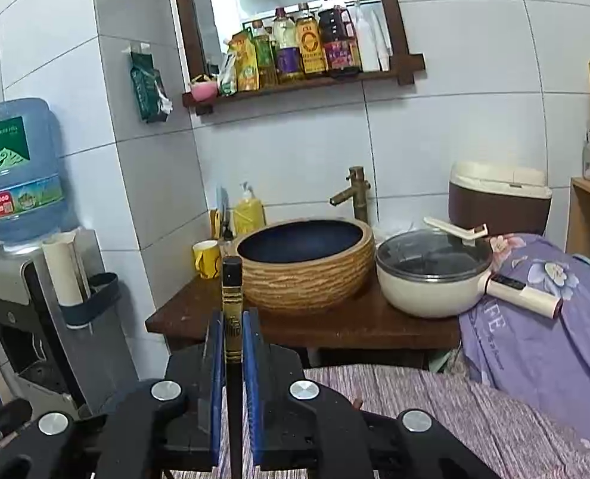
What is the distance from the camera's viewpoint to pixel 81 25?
0.73m

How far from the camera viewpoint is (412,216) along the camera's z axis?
1.12 meters

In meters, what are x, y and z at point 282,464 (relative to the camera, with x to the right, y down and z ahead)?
(-0.001, 0.046, 0.065)

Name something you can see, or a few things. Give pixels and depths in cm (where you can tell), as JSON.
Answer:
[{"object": "basin sink", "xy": [306, 258]}, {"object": "striped purple cloth", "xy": [456, 429]}, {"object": "water dispenser", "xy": [16, 171]}, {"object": "white lidded pot", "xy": [432, 276], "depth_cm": 71.0}, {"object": "black chopstick", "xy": [233, 310]}]

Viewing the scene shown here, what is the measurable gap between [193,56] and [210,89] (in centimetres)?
16.7

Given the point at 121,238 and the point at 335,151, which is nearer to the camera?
the point at 121,238

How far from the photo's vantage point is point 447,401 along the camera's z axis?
0.53 m

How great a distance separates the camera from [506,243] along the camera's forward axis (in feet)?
2.59

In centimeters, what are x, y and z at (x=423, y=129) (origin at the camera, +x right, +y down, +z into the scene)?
(39.7, -32.1, 102.7)

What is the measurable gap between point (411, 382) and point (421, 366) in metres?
0.20

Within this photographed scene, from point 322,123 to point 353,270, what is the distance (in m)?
0.50

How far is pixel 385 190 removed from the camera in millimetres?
1118

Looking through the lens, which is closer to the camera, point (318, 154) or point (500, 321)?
point (500, 321)

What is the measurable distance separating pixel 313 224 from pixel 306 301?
0.34m

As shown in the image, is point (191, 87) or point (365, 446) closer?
point (365, 446)

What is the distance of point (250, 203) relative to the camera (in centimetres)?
117.2

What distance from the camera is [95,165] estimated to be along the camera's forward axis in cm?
86.8

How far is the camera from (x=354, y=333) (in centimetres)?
76.9
